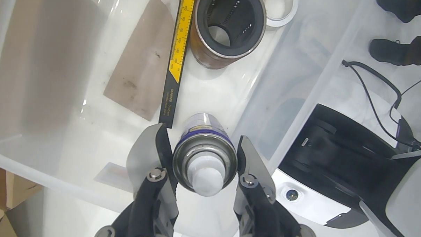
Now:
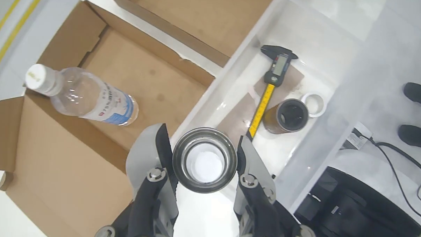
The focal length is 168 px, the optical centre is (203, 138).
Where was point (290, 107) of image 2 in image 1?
[227, 5]
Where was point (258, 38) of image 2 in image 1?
out of view
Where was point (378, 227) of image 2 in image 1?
[349, 153]
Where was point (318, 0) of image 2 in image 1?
out of view
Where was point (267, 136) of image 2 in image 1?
[203, 74]
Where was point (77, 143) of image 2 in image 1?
out of view
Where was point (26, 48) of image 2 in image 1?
out of view
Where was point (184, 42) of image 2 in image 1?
out of view
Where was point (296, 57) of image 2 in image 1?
out of view
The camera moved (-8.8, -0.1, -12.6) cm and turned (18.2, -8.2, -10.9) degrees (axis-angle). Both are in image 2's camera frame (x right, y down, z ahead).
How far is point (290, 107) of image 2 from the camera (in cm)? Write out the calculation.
In image 1: (227, 5)
Lens distortion: too large to triangulate
Estimated depth ~ 27.0 cm
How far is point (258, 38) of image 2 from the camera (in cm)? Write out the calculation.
In image 1: out of view, so can't triangulate
Estimated depth ~ 27.7 cm
